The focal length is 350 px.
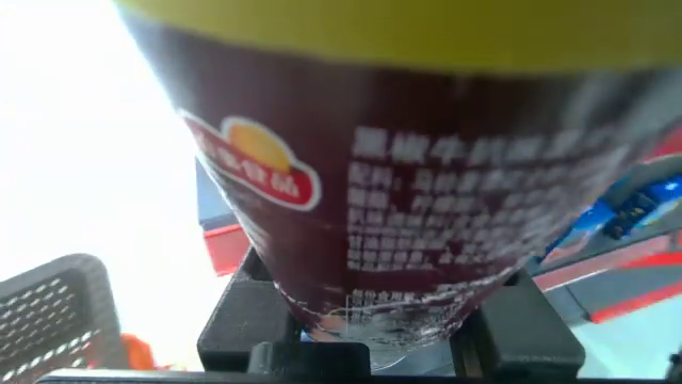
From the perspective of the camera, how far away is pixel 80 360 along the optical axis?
33.2cm

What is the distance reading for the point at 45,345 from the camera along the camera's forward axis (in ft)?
1.051

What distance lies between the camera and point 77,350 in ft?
1.093
